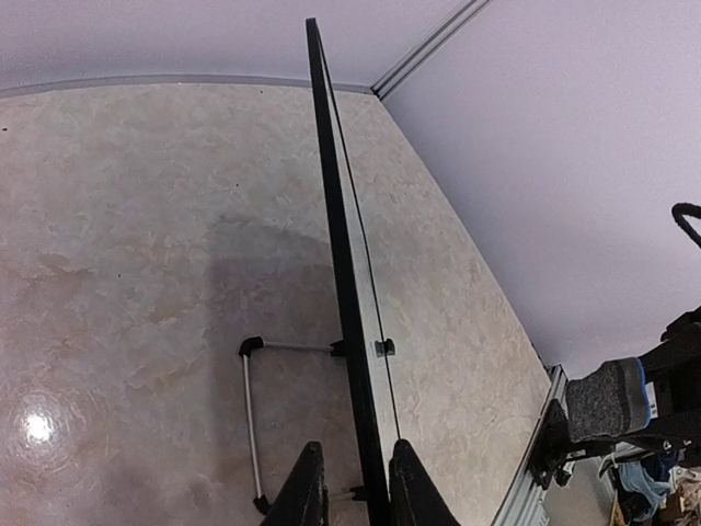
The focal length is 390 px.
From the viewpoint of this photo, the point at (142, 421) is 24.4 cm away.
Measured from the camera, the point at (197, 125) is 41.0 cm away.
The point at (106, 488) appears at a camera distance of 20.2 cm.
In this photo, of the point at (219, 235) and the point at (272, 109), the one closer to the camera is the point at (219, 235).
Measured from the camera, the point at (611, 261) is 62.9 cm away.
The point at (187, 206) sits 35.7 cm from the camera.
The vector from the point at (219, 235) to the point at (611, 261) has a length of 68.3 cm.
